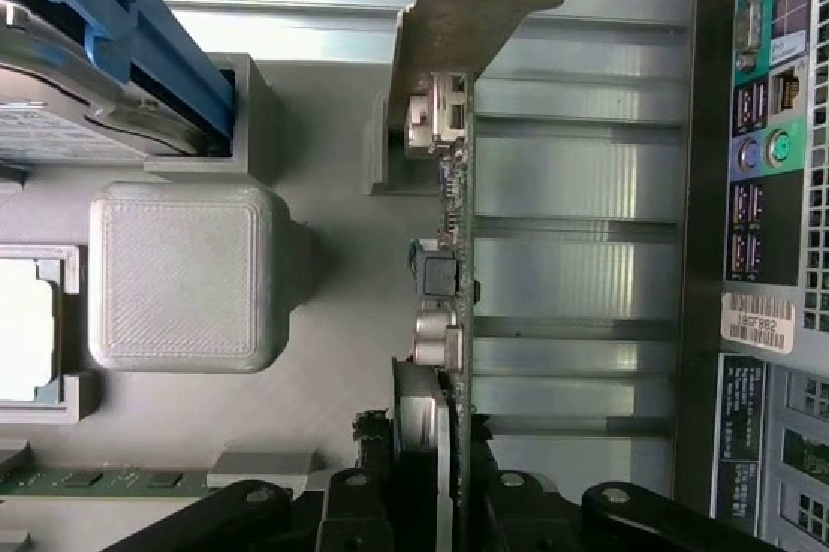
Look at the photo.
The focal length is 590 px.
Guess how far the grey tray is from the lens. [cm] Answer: Approximately 22.9 centimeters
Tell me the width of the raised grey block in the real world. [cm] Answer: Approximately 3.0 centimeters
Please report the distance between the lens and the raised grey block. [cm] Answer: Approximately 8.6 centimeters
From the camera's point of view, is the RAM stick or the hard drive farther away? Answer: The RAM stick
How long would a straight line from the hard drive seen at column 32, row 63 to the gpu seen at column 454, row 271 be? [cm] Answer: Approximately 8.9 centimeters
